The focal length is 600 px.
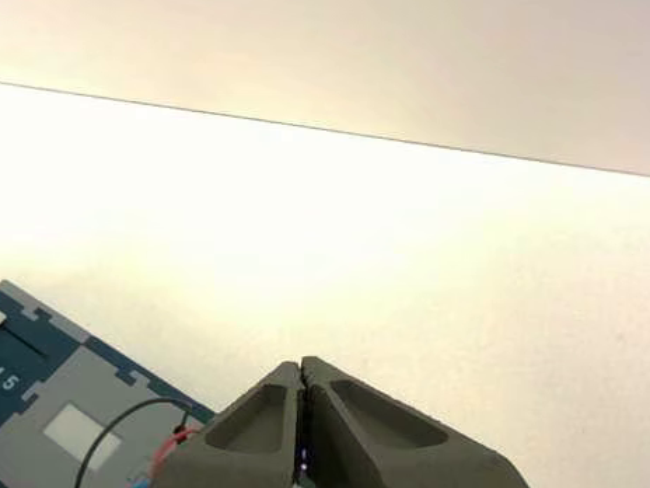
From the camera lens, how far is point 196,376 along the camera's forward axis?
48.5 cm

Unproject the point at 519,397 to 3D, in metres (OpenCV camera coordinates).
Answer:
(0.150, 0.121, 0.478)

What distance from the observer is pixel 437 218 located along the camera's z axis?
610 millimetres

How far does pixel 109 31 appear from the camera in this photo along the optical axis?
0.676 metres

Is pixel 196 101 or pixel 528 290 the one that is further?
pixel 196 101

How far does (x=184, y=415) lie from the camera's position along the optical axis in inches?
14.54

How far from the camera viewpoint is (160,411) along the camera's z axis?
1.215 ft

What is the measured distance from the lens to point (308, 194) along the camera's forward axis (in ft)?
2.078

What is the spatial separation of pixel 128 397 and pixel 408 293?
0.270 meters

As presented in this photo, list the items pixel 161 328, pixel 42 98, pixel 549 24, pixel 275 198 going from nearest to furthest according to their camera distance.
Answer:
pixel 161 328, pixel 549 24, pixel 275 198, pixel 42 98

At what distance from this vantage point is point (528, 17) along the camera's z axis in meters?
0.560

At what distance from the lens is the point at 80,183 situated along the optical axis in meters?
0.646

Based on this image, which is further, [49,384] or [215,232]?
[215,232]

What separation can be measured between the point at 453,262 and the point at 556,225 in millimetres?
115

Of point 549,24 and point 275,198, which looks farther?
point 275,198

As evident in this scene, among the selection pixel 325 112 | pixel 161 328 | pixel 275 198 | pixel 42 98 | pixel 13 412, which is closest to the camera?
pixel 13 412

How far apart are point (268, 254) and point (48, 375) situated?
0.245m

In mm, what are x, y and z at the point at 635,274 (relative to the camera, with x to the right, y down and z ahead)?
(275, 28, 563)

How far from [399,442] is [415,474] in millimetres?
11

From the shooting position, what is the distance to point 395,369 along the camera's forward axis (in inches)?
19.40

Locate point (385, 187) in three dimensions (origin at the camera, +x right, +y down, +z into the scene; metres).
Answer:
(0.061, -0.059, 0.640)

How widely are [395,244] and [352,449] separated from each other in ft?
1.637

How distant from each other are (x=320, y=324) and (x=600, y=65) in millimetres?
347
